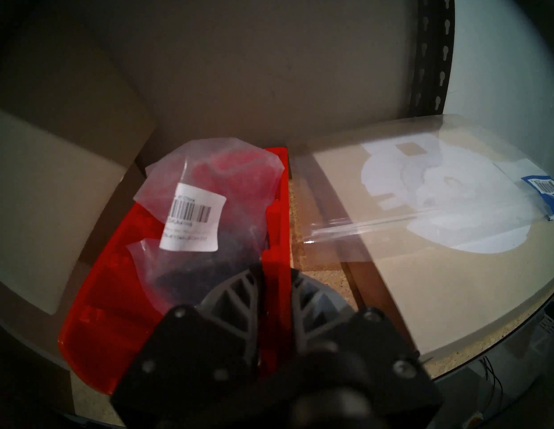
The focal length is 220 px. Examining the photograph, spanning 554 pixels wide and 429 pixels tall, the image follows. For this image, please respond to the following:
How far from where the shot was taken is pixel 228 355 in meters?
0.061

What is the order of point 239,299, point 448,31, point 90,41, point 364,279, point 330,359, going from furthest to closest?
1. point 448,31
2. point 90,41
3. point 364,279
4. point 239,299
5. point 330,359

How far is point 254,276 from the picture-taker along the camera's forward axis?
11.0 cm

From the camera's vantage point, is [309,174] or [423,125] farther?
[423,125]

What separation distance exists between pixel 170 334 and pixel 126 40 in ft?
1.036

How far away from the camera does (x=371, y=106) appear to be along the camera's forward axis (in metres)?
0.318

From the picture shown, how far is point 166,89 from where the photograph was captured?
0.838ft

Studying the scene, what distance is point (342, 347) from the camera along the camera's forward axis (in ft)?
0.204

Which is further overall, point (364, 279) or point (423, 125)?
point (423, 125)

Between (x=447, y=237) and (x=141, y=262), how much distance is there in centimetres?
18.4

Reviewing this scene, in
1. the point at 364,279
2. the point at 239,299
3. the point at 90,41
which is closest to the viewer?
the point at 239,299

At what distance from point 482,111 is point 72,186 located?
1.996 ft

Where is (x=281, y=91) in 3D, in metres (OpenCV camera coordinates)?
(0.006, -0.169, 0.285)

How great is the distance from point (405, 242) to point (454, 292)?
0.121 ft

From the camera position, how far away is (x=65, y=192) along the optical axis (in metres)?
0.104

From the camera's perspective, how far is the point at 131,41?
0.675 feet

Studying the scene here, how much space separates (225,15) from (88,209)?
252 mm

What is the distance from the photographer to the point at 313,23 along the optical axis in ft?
0.765

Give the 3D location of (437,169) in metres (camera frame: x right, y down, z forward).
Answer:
(0.131, -0.036, 0.162)

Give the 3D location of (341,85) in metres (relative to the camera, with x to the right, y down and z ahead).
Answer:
(0.092, -0.184, 0.291)

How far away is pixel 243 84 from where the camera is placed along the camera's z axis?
0.271 meters

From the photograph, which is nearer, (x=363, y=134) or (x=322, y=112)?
(x=363, y=134)

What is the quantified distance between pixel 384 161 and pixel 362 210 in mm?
69
